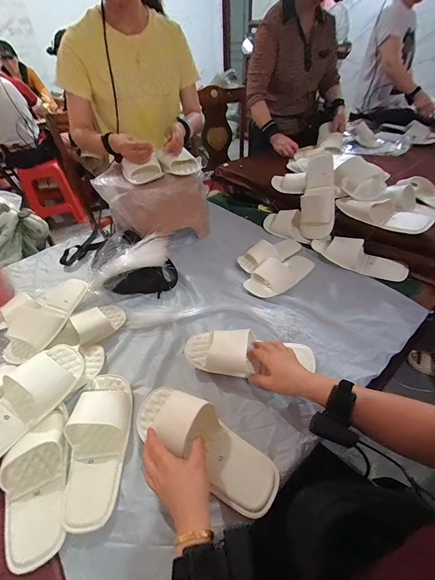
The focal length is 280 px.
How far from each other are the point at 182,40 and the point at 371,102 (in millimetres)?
1321

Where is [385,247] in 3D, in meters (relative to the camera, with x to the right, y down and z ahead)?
(0.488, -0.123, 0.816)

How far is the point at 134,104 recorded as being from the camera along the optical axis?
912 millimetres

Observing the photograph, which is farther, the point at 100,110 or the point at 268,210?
the point at 268,210

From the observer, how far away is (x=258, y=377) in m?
0.553

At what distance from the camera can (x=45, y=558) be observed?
1.303 feet

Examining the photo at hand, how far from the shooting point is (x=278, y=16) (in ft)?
3.594

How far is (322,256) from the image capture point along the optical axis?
85.5 centimetres

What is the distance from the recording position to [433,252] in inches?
29.14

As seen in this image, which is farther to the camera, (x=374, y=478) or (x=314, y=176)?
(x=314, y=176)

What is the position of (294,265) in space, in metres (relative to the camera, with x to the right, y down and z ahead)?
(0.225, -0.072, 0.825)

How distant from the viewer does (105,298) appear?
78.3 cm

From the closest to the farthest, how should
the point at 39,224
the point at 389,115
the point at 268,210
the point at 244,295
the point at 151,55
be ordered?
the point at 244,295 < the point at 151,55 < the point at 268,210 < the point at 39,224 < the point at 389,115

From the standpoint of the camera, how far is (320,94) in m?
1.320

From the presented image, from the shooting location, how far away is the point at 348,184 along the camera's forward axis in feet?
2.860

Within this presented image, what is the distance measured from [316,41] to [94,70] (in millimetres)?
941

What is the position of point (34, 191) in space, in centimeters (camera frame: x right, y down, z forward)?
(-145.9, -78.6, 223.2)

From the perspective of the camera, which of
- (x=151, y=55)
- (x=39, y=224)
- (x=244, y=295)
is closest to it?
(x=244, y=295)

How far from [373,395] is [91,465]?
48.3 centimetres

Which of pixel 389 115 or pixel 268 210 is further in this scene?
pixel 389 115

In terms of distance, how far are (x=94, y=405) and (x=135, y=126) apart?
88.1 cm

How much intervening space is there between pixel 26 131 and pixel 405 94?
241.5 centimetres

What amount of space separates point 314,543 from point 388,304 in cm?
55.6
